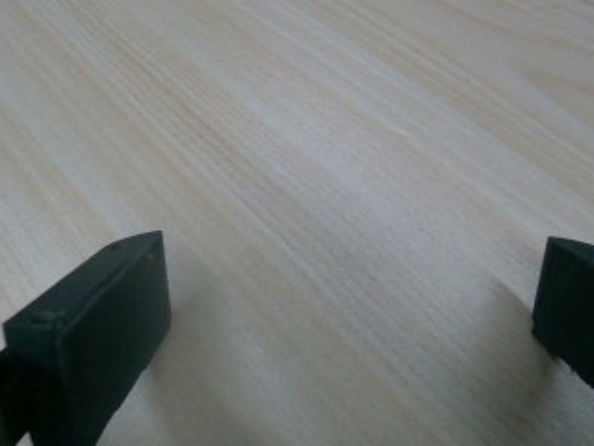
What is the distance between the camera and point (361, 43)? About 0.143m.
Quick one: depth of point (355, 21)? About 0.149m.
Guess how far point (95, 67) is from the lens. About 0.142m.
